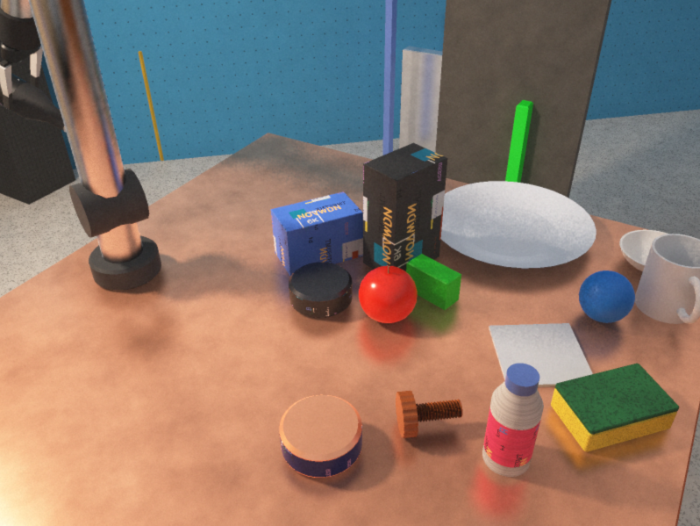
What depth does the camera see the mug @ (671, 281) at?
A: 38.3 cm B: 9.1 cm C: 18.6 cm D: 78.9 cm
D
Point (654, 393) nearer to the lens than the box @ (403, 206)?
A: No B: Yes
B
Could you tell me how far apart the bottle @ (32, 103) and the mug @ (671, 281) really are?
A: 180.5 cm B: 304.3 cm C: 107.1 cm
C
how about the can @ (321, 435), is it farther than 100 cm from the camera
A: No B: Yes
A
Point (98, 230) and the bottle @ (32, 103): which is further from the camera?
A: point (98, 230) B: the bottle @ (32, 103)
B
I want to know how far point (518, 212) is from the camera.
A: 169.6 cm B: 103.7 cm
B
